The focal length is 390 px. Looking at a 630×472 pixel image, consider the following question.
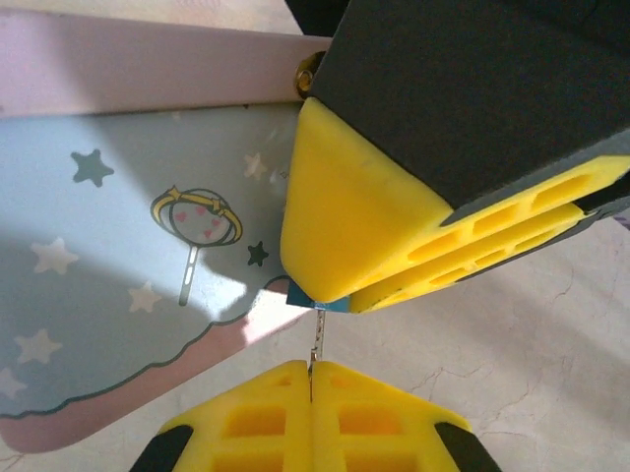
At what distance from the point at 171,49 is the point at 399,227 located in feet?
0.168

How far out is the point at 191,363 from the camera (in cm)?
8.6

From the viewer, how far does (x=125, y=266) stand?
7.4cm

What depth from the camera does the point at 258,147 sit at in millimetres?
91

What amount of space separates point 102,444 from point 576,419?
26.1 centimetres

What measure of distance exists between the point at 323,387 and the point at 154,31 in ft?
0.237

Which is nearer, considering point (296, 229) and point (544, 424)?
point (296, 229)

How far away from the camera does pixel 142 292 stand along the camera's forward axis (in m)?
0.077

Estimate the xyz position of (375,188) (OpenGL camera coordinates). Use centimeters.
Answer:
(1.1, 0.8, -6.4)

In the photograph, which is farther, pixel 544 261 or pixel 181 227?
pixel 544 261

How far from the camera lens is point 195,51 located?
0.236 feet

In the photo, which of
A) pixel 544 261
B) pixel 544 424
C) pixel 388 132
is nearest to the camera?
pixel 388 132

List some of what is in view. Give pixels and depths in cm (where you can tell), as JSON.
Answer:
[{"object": "padlock", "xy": [302, 297], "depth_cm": 8.8}, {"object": "small brass fitting", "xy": [309, 70]}, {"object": "pastel blue-pink tin", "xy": [119, 255], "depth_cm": 7.3}, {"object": "thin metal key", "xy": [317, 339]}]

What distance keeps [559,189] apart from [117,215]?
8.0cm

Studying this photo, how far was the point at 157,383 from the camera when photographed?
0.269ft

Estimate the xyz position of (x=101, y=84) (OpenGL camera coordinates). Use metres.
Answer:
(-0.035, 0.026, -0.065)

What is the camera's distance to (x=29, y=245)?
6.5 centimetres

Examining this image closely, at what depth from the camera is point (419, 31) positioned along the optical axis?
6.1 cm
